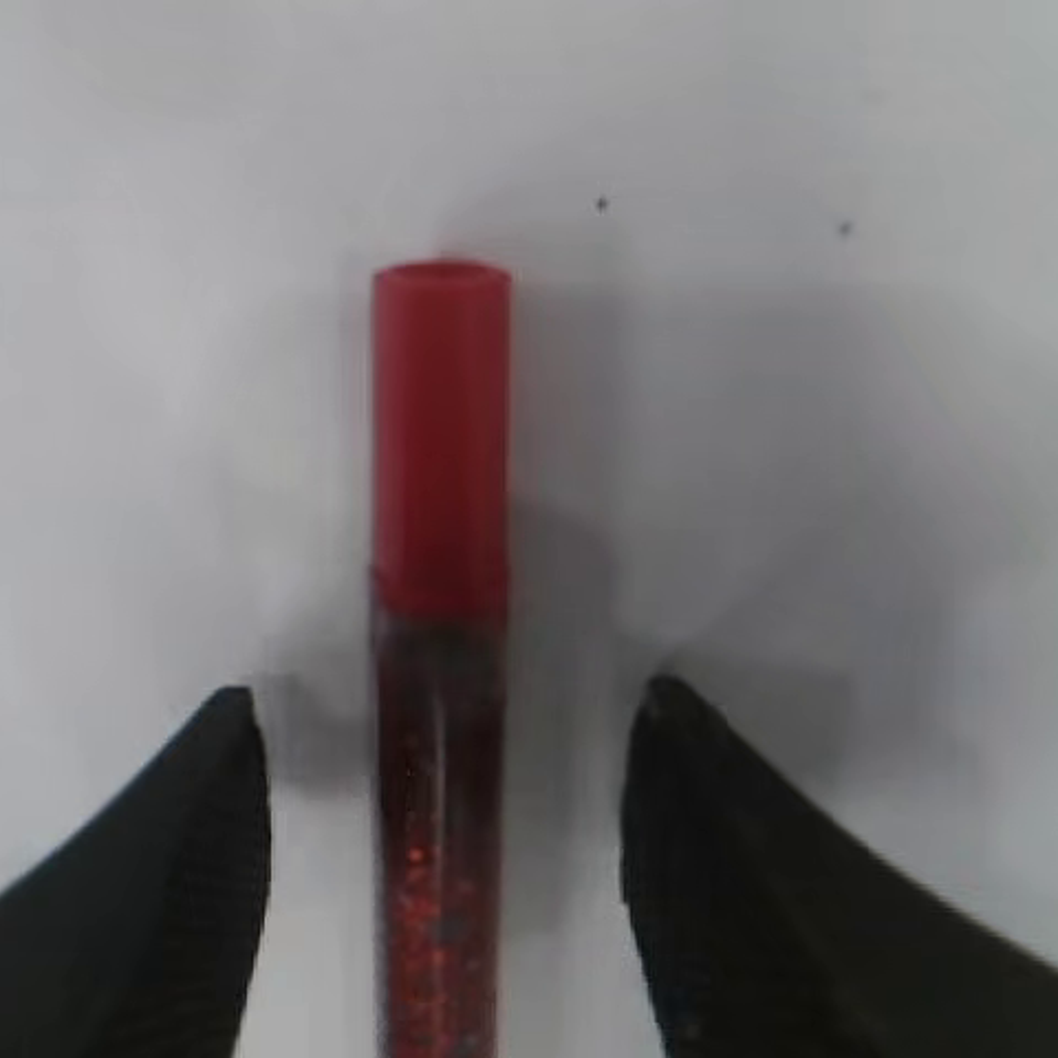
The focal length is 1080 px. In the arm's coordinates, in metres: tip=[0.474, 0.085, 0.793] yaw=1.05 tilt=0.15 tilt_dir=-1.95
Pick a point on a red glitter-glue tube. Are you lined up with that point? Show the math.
Red glitter-glue tube: at (441, 662)
Where the gripper would land: (439, 714)
Offset right in the image ~ 0.001 m
Offset up in the image ~ 0.016 m
Image right, in the arm's axes = (cos(yaw), sin(yaw)) = (cos(1.05), sin(1.05)) = (0.498, 0.867)
Image up, in the arm's axes = (-sin(yaw), cos(yaw)) = (-0.867, 0.498)
Move = offset right * image right + offset up * image up = 0.001 * (0.498, 0.867) + 0.016 * (-0.867, 0.498) = (-0.013, 0.009) m
New position = tip + move = (0.474, 0.085) + (-0.013, 0.009) = (0.461, 0.094) m
Length of the move = sqrt((-0.013)**2 + 0.009**2) = 0.016 m
Lined up (within 0.02 m)? 0.016 < 0.02, so yes
